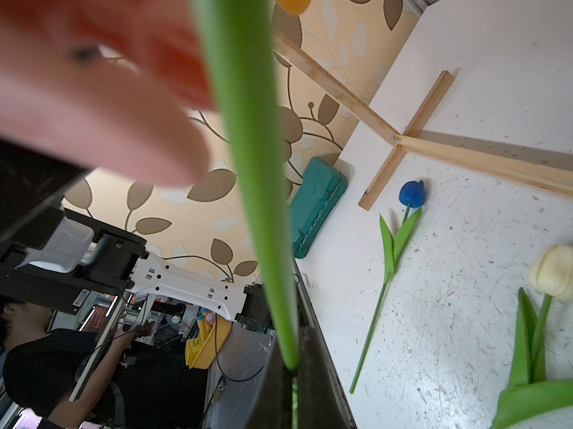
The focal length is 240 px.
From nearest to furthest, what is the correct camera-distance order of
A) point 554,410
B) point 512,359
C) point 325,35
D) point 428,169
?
point 554,410 < point 512,359 < point 428,169 < point 325,35

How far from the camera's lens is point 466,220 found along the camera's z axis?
1.004 ft

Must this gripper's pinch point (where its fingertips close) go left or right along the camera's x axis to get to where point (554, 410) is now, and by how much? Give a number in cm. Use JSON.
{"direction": "right", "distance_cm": 21.5}

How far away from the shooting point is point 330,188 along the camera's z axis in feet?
1.904

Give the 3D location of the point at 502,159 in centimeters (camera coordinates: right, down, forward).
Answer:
(23.6, -5.5, 25.5)

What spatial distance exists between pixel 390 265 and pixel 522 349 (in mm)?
174

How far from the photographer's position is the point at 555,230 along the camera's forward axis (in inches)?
8.97

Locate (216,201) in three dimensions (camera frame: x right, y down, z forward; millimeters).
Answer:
(-212, -37, 740)

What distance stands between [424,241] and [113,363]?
1030 millimetres

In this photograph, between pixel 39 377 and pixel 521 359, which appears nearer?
pixel 521 359

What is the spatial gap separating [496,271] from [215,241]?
0.717 meters

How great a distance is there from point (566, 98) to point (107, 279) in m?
0.661

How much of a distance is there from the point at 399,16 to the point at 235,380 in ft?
3.458

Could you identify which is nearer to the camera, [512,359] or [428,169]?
[512,359]

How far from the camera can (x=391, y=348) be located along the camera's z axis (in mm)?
336

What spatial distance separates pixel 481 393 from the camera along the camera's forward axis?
9.28 inches

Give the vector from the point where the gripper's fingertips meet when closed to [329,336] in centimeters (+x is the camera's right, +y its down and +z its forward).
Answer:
(7.9, 16.4, 35.7)

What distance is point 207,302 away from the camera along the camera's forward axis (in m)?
0.480

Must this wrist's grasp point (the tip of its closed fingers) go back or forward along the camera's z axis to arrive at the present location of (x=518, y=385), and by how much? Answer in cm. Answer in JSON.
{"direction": "forward", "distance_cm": 11.1}

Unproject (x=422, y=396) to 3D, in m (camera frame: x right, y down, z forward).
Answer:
(0.160, 0.199, 0.281)

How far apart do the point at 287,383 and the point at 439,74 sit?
56.1 centimetres

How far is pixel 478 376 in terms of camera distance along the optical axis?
0.242 m

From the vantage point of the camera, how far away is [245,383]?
652mm

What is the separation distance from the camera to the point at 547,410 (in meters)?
0.194

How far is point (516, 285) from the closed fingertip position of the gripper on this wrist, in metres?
0.273

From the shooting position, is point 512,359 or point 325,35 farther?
point 325,35

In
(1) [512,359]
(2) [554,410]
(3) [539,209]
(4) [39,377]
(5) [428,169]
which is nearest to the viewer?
(2) [554,410]
